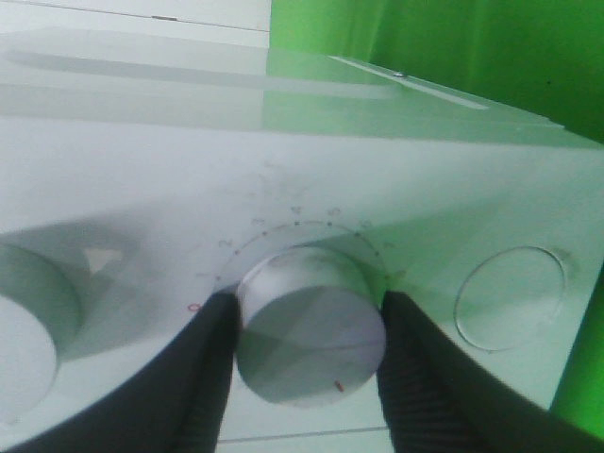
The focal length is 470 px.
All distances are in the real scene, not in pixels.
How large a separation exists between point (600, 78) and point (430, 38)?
0.436ft

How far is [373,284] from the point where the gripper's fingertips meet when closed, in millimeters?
22

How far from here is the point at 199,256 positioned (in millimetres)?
115

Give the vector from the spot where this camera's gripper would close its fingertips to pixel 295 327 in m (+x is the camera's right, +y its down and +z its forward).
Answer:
(-0.002, -0.005, -0.014)

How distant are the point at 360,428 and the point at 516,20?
17.8cm

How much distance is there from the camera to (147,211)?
0.110 metres

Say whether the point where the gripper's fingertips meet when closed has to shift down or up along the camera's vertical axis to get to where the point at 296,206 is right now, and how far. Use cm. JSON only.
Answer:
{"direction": "up", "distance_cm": 3.2}

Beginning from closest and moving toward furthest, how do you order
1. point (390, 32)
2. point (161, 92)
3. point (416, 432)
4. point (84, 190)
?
point (416, 432) < point (84, 190) < point (161, 92) < point (390, 32)

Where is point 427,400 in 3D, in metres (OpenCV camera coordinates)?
(0.021, 0.033, 0.082)

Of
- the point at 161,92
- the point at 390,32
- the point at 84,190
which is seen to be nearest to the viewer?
the point at 84,190

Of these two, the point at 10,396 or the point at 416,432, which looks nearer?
the point at 416,432

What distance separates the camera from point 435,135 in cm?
11.9

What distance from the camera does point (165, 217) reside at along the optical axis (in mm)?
111

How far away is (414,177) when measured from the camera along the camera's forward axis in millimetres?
115

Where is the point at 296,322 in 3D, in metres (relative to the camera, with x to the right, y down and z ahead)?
(-0.001, 0.025, 0.106)

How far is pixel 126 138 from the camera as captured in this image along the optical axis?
101 mm

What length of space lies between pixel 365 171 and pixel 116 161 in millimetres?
56

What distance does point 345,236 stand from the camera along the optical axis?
118 millimetres

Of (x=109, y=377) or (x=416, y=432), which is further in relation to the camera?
(x=109, y=377)

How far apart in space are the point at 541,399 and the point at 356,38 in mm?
334

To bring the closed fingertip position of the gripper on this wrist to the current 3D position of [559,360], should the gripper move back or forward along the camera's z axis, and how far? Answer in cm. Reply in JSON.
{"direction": "forward", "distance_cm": 2.7}

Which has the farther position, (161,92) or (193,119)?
(161,92)

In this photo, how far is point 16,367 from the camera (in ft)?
0.341

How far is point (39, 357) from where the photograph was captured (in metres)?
0.104

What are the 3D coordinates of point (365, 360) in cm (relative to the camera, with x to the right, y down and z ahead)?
(1.5, 3.5, 11.1)

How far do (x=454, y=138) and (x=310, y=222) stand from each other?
4.2 centimetres

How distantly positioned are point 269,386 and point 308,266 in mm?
30
